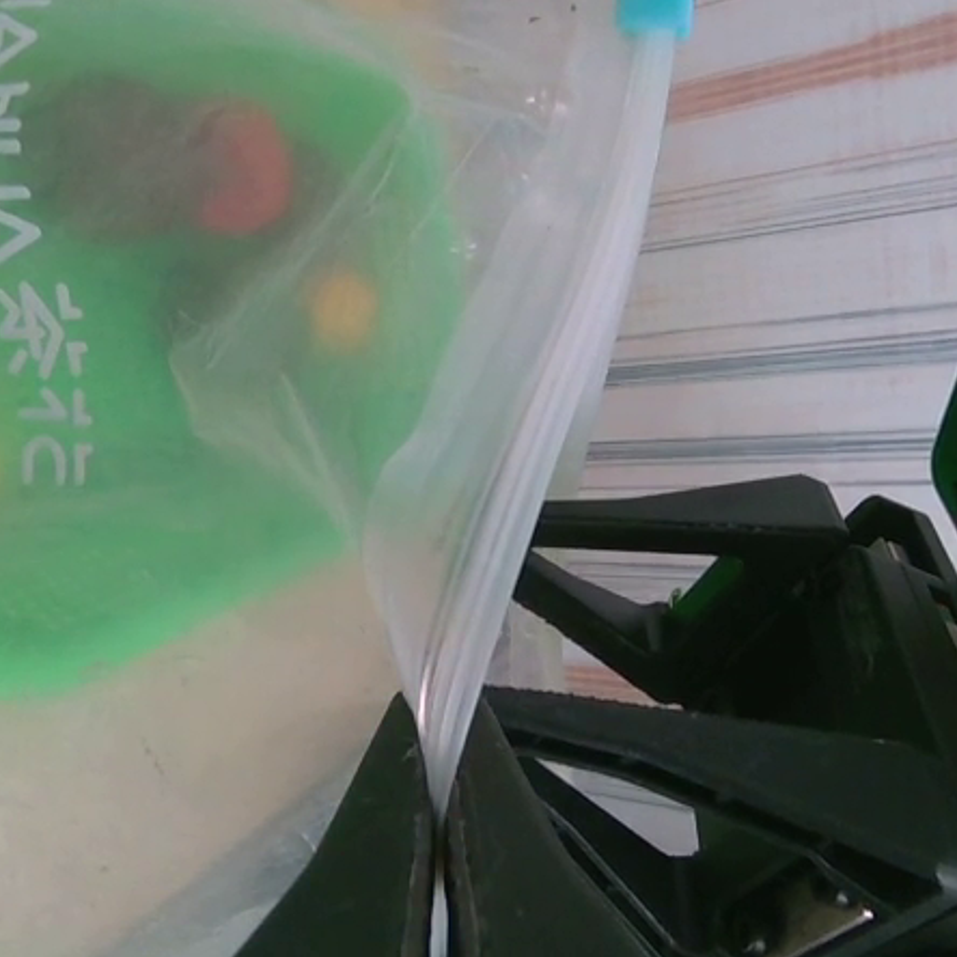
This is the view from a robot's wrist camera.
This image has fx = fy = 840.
Input: Compared with 13 mm, is the red food wider? Reply YES or NO.
Output: YES.
Input: Please state how far the red food at 251,173 has to travel left/right, up/down and forward/back, in directions relative to the camera, to get to the bag at 188,270.
Output: Left 22 mm, down 35 mm and back 2 mm.
